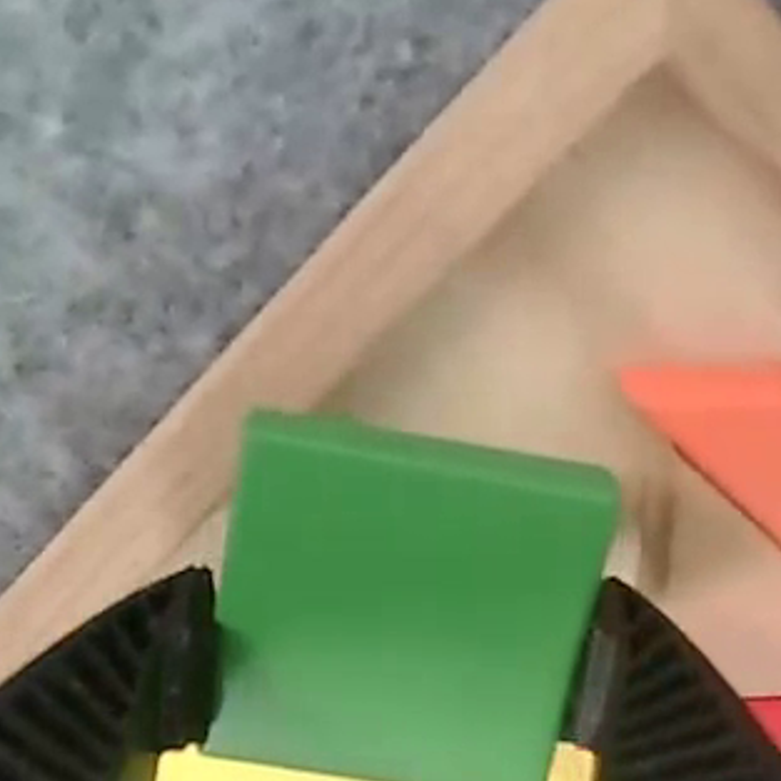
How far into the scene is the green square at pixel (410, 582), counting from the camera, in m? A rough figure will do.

0.11 metres

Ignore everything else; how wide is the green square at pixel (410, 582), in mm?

36 millimetres

